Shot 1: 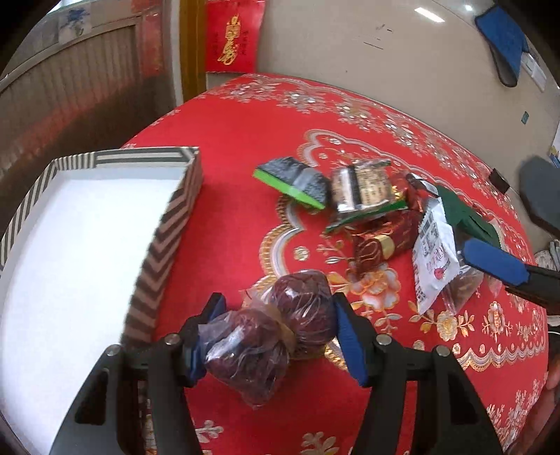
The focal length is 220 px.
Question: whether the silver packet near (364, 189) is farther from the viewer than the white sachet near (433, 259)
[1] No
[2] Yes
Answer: [2] Yes

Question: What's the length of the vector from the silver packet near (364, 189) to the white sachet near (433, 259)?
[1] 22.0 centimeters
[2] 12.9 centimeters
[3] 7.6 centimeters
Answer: [3] 7.6 centimeters

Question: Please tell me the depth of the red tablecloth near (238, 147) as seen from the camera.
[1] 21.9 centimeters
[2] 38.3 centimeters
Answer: [1] 21.9 centimeters

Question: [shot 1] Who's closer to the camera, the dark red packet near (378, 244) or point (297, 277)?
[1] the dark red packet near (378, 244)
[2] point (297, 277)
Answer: [2] point (297, 277)

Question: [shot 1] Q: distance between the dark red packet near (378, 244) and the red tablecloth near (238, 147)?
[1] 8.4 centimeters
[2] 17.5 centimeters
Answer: [2] 17.5 centimeters

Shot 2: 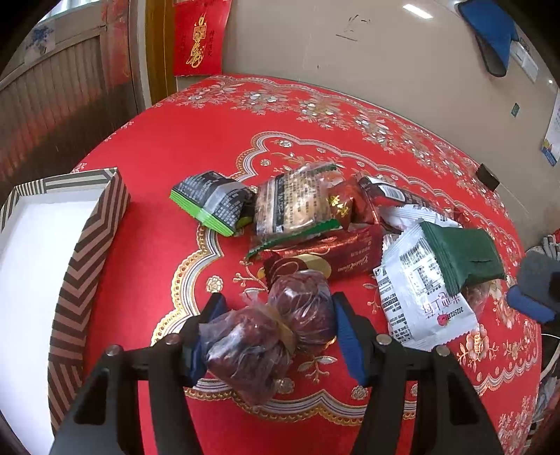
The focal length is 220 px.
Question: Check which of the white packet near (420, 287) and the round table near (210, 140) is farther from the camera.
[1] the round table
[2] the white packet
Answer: [1] the round table

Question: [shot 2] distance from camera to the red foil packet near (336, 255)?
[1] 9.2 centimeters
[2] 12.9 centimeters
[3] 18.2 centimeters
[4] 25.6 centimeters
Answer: [2] 12.9 centimeters

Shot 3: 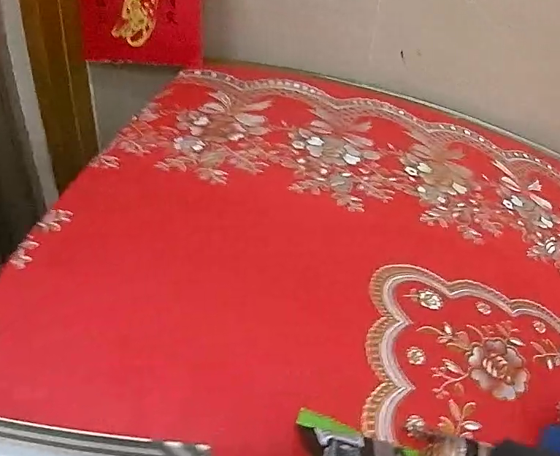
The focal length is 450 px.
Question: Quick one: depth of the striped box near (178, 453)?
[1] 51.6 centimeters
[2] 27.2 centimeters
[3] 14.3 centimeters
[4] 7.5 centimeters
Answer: [3] 14.3 centimeters

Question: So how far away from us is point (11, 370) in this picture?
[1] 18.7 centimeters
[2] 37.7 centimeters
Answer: [1] 18.7 centimeters

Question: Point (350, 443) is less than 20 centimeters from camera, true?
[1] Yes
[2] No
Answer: [1] Yes

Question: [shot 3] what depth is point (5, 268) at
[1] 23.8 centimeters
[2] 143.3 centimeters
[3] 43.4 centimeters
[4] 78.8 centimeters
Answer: [1] 23.8 centimeters

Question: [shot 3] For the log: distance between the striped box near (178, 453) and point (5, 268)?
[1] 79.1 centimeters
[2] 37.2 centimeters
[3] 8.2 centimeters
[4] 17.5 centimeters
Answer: [4] 17.5 centimeters

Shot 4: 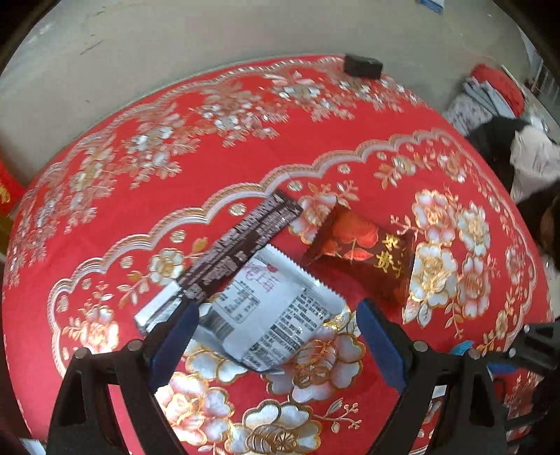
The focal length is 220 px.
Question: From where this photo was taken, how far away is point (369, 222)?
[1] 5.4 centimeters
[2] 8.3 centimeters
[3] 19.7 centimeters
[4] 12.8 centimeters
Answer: [4] 12.8 centimeters

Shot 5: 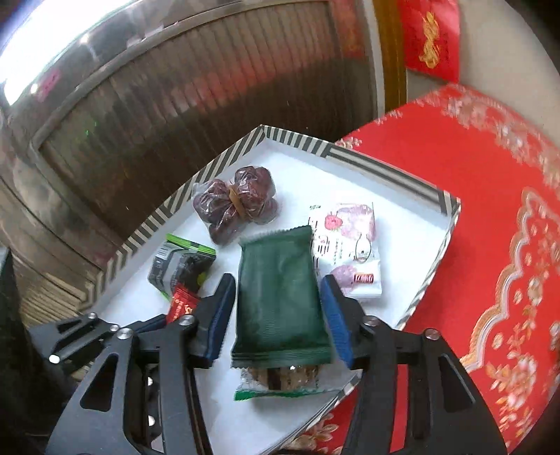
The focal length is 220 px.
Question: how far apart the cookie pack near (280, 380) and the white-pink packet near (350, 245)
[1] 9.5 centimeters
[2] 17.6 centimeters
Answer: [1] 9.5 centimeters

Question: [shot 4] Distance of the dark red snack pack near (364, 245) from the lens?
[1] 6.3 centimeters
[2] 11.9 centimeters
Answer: [2] 11.9 centimeters

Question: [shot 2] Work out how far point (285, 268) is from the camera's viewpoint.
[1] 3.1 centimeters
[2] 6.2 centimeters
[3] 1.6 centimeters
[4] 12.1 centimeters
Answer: [4] 12.1 centimeters

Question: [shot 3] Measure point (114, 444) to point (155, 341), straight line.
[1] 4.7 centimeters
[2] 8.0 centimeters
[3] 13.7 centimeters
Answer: [2] 8.0 centimeters

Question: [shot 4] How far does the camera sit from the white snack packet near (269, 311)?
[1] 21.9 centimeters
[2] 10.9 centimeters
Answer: [2] 10.9 centimeters

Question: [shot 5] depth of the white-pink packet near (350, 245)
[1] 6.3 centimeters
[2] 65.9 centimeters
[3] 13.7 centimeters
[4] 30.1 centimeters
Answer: [3] 13.7 centimeters

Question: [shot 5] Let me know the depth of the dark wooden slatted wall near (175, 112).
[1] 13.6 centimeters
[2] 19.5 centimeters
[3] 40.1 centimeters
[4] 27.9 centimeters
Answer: [4] 27.9 centimeters

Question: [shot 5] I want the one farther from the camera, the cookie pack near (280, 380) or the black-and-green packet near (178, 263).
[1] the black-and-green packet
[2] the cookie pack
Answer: [1] the black-and-green packet

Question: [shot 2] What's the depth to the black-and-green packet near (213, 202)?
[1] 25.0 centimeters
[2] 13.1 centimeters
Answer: [2] 13.1 centimeters

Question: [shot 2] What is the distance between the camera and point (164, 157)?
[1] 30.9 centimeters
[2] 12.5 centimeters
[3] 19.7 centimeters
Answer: [3] 19.7 centimeters

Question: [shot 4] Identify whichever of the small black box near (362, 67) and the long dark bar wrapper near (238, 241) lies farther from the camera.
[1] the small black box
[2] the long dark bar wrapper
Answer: [1] the small black box

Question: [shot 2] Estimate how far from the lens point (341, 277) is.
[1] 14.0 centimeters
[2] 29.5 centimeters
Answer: [1] 14.0 centimeters

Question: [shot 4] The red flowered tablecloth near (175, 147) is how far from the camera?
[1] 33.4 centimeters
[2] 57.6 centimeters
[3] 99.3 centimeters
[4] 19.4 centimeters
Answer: [4] 19.4 centimeters

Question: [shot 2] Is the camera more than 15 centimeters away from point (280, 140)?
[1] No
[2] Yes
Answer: [2] Yes

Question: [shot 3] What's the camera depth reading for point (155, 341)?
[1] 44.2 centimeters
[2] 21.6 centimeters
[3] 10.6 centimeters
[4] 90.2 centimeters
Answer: [2] 21.6 centimeters

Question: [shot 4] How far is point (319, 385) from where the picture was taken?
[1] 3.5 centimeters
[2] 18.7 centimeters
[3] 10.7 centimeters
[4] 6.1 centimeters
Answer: [3] 10.7 centimeters

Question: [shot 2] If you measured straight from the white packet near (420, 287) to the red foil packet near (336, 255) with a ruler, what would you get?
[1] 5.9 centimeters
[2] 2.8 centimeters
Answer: [1] 5.9 centimeters

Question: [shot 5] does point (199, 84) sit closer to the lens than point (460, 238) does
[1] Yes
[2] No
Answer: [2] No

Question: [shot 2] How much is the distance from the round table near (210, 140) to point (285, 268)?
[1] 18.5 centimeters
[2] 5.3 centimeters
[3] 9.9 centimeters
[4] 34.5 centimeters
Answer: [1] 18.5 centimeters

